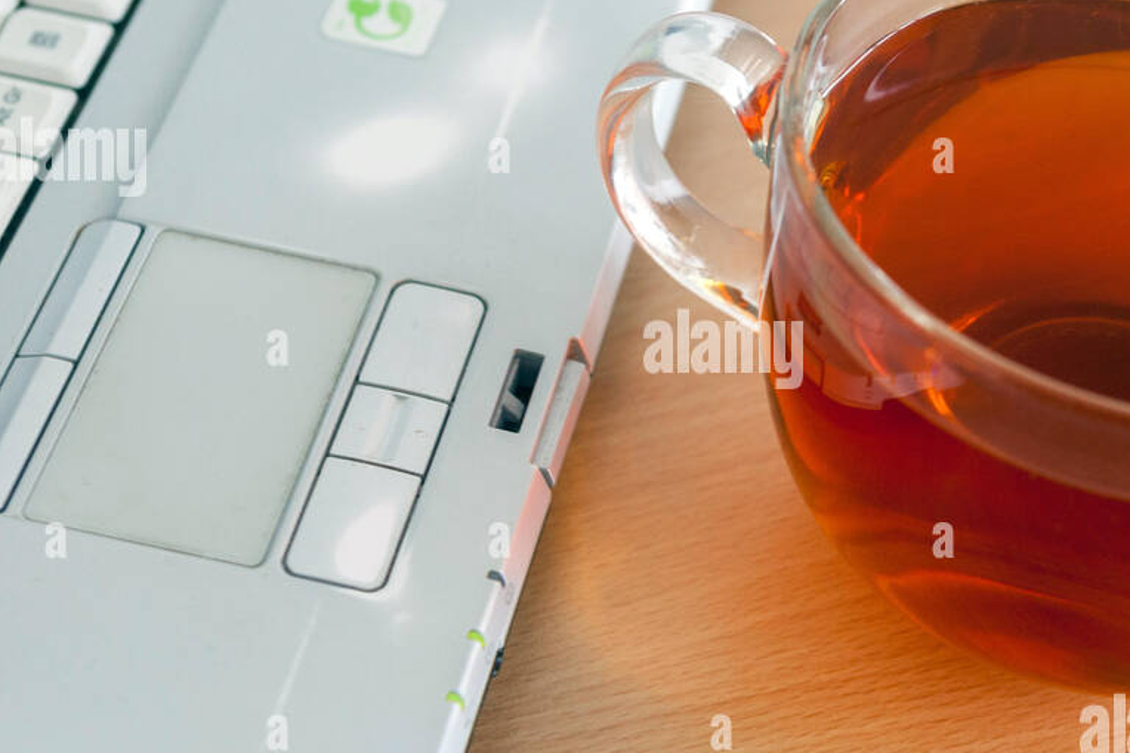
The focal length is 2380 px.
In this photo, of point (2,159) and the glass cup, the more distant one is point (2,159).
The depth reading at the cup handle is 31cm.
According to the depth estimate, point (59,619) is 30cm from the camera.
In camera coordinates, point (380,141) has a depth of 34cm.
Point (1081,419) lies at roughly 26cm from the camera.
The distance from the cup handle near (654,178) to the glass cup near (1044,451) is 7cm.
